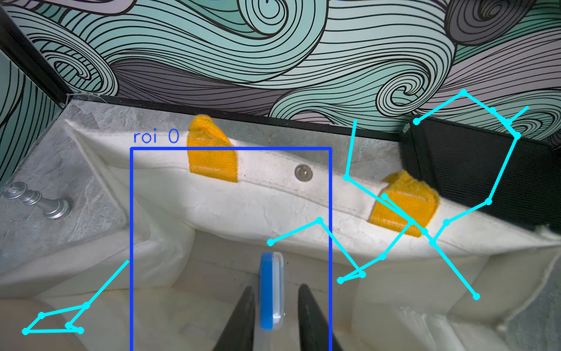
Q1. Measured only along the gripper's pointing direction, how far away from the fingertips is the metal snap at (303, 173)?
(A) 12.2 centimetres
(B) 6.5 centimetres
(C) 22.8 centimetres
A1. B

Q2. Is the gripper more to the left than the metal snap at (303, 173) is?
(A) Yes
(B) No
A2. A

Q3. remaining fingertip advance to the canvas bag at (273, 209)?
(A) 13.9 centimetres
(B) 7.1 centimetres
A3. B

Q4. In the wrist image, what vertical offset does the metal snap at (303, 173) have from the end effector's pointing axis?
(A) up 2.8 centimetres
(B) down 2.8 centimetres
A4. A

